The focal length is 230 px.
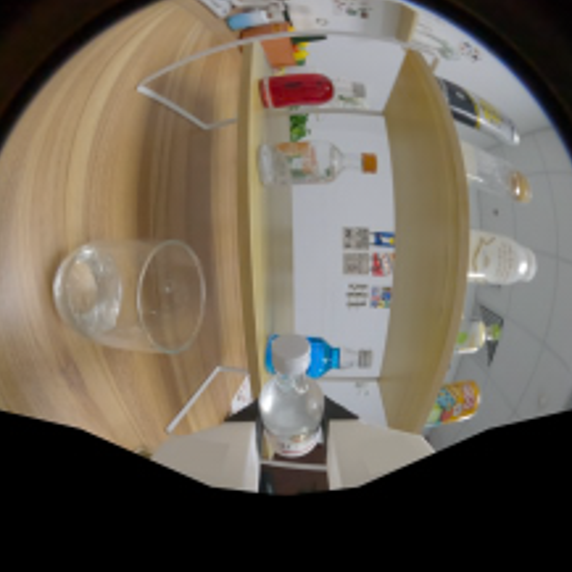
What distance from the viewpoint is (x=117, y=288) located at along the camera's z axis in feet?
0.29

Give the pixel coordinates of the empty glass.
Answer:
(133, 296)

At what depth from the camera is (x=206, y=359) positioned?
39.7cm

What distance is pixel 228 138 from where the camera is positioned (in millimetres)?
430

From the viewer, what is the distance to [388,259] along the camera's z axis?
187.5cm

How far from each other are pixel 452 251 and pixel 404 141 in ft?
0.56

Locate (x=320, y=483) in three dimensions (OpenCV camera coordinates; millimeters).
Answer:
(357, 2034, 1675)

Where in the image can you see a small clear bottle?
(293, 407)

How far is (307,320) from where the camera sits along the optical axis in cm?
213.7

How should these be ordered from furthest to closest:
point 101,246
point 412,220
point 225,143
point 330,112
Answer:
1. point 225,143
2. point 330,112
3. point 412,220
4. point 101,246

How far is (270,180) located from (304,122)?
1.30 metres

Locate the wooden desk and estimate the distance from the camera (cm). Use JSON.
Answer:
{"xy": [109, 164], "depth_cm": 15.8}

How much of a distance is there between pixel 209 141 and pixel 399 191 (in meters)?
0.35

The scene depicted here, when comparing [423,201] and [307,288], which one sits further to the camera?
[307,288]

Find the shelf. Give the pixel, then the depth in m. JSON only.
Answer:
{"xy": [259, 191], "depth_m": 0.176}

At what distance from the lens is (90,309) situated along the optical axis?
9.3 centimetres

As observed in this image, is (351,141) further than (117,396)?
Yes

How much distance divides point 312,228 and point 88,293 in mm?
1943

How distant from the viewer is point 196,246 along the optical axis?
0.36m

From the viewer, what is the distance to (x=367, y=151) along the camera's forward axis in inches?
66.38

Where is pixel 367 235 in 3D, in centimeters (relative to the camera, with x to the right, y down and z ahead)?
(70.1, -43.2, 186.4)
